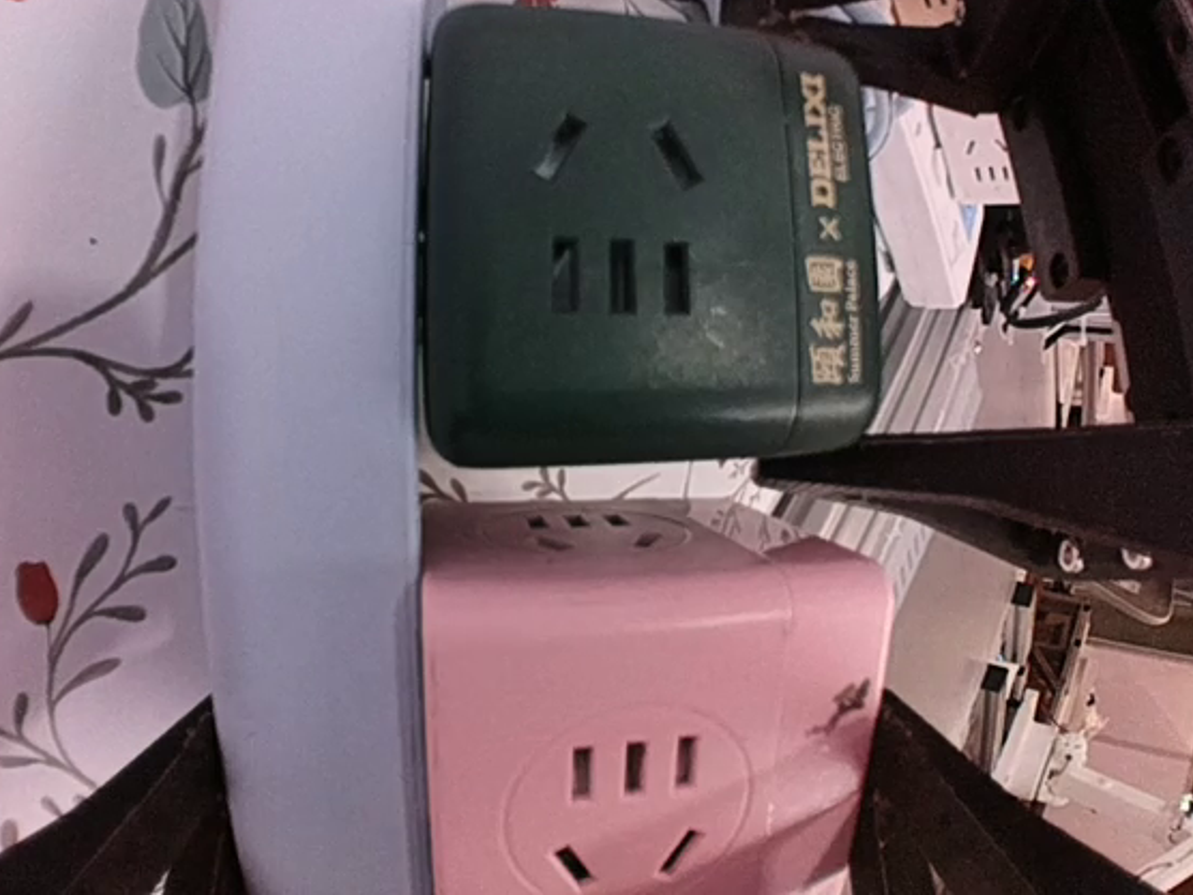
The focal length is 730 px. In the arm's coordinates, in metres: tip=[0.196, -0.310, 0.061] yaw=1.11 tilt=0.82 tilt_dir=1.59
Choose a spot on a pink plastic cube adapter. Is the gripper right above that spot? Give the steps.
Pink plastic cube adapter: at (653, 692)
Spot straight below the gripper: (547, 748)
Offset right in the picture ≈ -0.001 m
Offset up in the picture ≈ 0.018 m
Picture right, in the arm's axes = (cos(yaw), sin(yaw)) = (cos(1.11), sin(1.11)) = (0.445, 0.896)
Picture up, in the arm's axes = (-sin(yaw), cos(yaw)) = (-0.896, 0.445)
Move = offset right * picture right + offset up * picture up = -0.001 * (0.445, 0.896) + 0.018 * (-0.896, 0.445) = (-0.017, 0.007) m
New position = tip + move = (0.196, -0.310) + (-0.017, 0.007) = (0.179, -0.303) m
Length of the move = sqrt((-0.017)^2 + 0.007^2) = 0.018 m
Lined up (within 0.02 m)? 0.018 < 0.02, so yes
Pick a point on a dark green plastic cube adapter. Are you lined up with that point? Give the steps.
Dark green plastic cube adapter: at (653, 239)
Spot straight below the gripper: (547, 748)
Offset right in the picture ≈ 0.003 m
Offset up in the picture ≈ 0.068 m
Picture right, in the arm's axes = (cos(yaw), sin(yaw)) = (cos(1.11), sin(1.11)) = (0.445, 0.896)
Picture up, in the arm's axes = (-sin(yaw), cos(yaw)) = (-0.896, 0.445)
Move = offset right * picture right + offset up * picture up = 0.003 * (0.445, 0.896) + 0.068 * (-0.896, 0.445) = (-0.060, 0.033) m
New position = tip + move = (0.196, -0.310) + (-0.060, 0.033) = (0.136, -0.277) m
Length of the move = sqrt((-0.060)^2 + 0.033^2) = 0.068 m
Lined up (within 0.02 m)? 0.068 >= 0.02, so no
